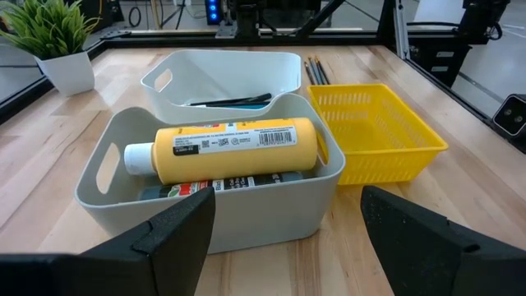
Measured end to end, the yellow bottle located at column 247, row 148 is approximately 16 cm.
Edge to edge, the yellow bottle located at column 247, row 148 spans 5 cm.
